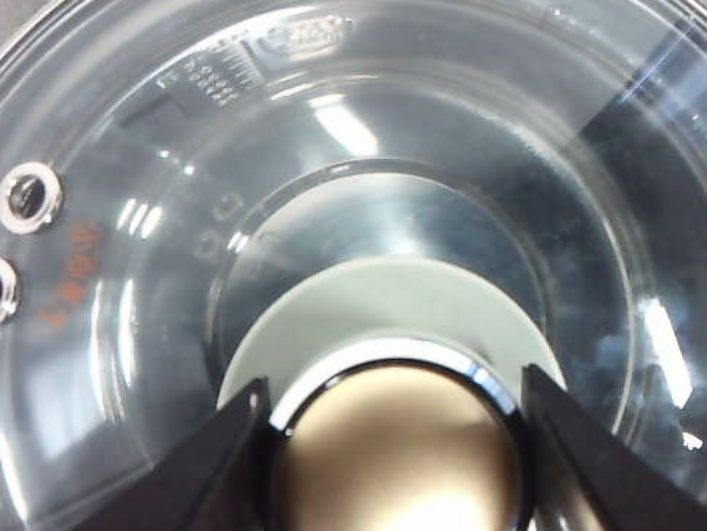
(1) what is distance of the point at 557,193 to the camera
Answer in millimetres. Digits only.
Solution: 247
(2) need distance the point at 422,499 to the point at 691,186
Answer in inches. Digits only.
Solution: 5.6
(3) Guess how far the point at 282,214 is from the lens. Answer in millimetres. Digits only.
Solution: 260
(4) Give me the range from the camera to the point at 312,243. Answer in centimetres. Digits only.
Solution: 26.4
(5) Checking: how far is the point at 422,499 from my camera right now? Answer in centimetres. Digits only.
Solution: 8.9
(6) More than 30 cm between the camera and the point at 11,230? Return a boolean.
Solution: false
